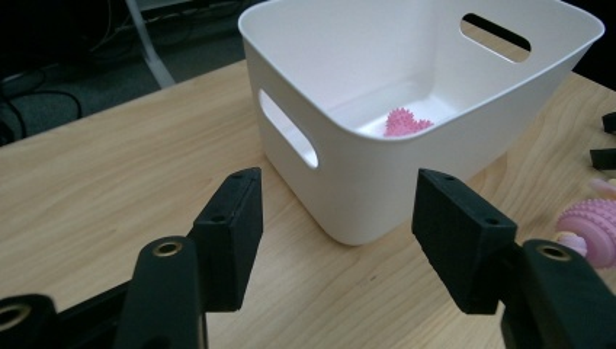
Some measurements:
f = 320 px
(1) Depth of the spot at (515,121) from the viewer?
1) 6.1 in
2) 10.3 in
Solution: 2
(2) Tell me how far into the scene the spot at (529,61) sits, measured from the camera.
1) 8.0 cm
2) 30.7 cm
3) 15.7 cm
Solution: 2
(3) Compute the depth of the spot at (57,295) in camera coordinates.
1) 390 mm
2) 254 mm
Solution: 2
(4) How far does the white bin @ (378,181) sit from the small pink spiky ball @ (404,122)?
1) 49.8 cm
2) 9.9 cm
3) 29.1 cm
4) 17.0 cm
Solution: 4
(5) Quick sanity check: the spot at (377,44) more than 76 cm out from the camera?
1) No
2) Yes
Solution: 1
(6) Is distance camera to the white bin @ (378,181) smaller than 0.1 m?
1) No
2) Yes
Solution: 1
